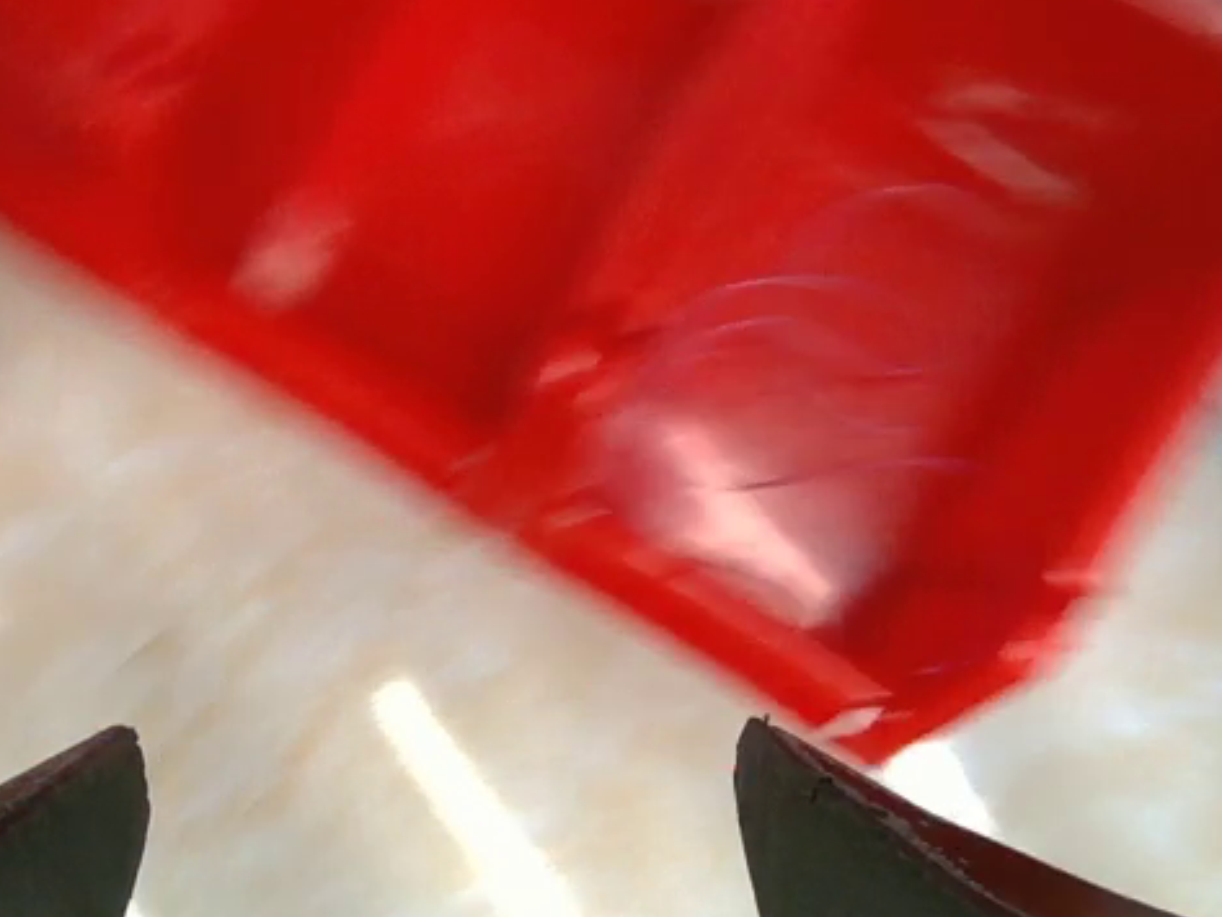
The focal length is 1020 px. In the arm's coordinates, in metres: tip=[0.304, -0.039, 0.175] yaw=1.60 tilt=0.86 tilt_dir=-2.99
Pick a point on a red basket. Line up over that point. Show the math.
Red basket: at (809, 303)
Spot straight below the gripper: (523, 663)
Error right in the image ≈ 0.082 m
Error up in the image ≈ 0.107 m
Image right, in the arm's axes = (cos(yaw), sin(yaw)) = (cos(1.60), sin(1.60)) = (-0.029, 1.000)
Image up, in the arm's axes = (-sin(yaw), cos(yaw)) = (-1.000, -0.029)
Move = error right × image right + error up × image up = 0.082 × (-0.029, 1.000) + 0.107 × (-1.000, -0.029) = (-0.109, 0.079) m
Target = tip + move = (0.304, -0.039) + (-0.109, 0.079) = (0.195, 0.040) m
Distance to move = √((-0.109)² + 0.079²) = 0.135 m
Lined up to begin with (within 0.02 m)? 0.135 ≥ 0.02, so no
